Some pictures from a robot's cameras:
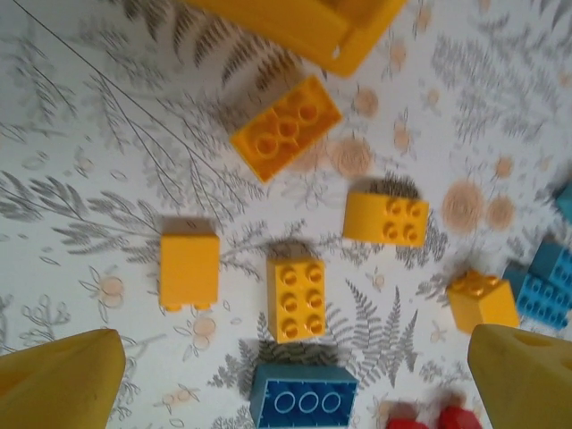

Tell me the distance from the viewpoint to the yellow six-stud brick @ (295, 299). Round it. 21 centimeters or so.
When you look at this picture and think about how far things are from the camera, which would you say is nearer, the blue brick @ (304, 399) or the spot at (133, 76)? The spot at (133, 76).
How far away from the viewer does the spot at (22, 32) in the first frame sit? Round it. Close to 17 centimeters.
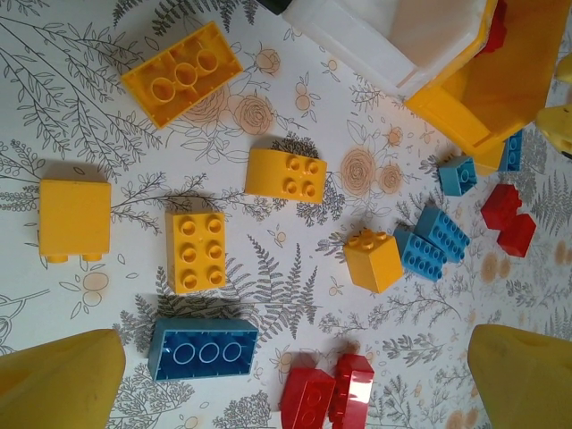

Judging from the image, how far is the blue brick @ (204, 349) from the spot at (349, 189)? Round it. ~17 centimeters
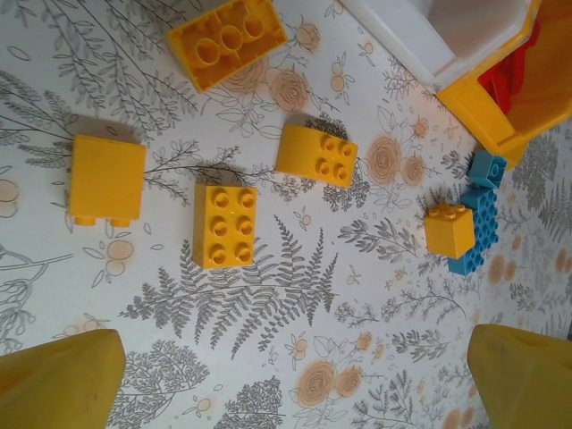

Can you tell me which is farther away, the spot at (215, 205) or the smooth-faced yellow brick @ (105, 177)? The more distant is the spot at (215, 205).
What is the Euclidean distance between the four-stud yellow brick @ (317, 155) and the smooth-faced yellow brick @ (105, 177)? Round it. roughly 13 centimeters
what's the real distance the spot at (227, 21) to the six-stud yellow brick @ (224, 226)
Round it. It's about 11 centimeters.
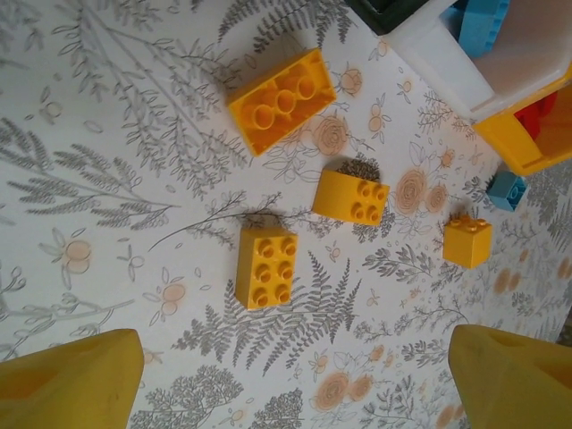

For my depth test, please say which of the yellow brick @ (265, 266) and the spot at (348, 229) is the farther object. Probably the spot at (348, 229).
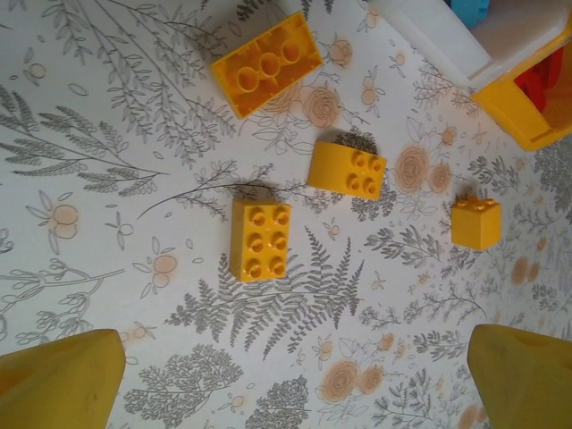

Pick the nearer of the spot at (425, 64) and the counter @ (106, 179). That would be the counter @ (106, 179).
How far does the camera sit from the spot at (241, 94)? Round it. I'd say 19 centimeters.
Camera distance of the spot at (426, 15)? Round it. 22 centimeters or so.
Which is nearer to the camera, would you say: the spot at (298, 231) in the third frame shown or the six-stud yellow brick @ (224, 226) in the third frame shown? It's the six-stud yellow brick @ (224, 226) in the third frame shown.
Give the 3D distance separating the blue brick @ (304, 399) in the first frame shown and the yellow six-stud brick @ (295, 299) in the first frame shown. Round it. About 7 centimeters.
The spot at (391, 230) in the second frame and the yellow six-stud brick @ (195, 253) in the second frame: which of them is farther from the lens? Looks like the spot at (391, 230) in the second frame.
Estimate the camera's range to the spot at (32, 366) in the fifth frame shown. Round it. It's about 7 centimeters away.
